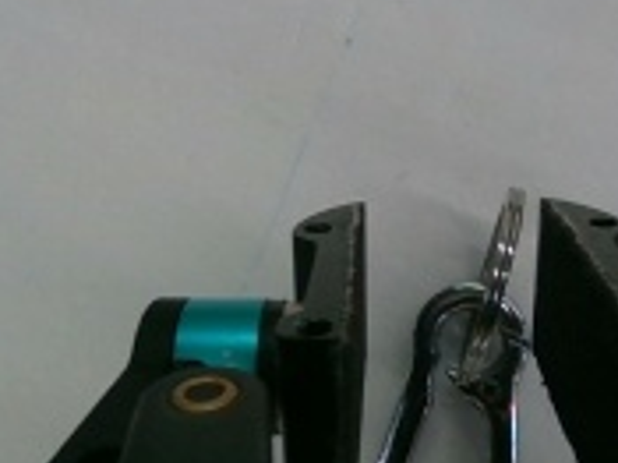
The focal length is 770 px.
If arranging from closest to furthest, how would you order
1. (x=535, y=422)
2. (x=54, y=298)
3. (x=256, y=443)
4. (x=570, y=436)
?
(x=256, y=443) → (x=570, y=436) → (x=535, y=422) → (x=54, y=298)

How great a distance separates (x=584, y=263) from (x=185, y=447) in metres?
0.05

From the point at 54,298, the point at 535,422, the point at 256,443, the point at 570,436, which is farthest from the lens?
the point at 54,298

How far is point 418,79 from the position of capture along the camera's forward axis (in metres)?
0.14

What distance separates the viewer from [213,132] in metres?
0.14

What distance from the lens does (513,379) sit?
0.393 ft

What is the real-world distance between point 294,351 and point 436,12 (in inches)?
3.43

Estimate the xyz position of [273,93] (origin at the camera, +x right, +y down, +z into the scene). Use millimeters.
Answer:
(-6, -25, 143)

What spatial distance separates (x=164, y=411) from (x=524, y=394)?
7.1cm

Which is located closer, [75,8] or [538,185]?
[538,185]

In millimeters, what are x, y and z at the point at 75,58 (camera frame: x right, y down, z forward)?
(-45, -33, 152)

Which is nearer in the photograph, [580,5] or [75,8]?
[580,5]

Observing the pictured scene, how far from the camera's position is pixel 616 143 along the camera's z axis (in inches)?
5.02

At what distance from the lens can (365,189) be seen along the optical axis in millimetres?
135

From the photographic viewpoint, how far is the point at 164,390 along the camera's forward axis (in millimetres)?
72

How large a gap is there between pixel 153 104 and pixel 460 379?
76mm

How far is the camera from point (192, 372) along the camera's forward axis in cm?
7.5

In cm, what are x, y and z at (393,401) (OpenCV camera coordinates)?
(1.4, 2.8, 12.5)

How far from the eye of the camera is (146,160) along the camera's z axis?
144mm

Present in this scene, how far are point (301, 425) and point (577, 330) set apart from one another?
3.4 centimetres

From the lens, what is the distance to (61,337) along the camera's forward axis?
0.458 feet

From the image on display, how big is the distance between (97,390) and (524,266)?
3.01 inches

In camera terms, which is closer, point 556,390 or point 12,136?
point 556,390
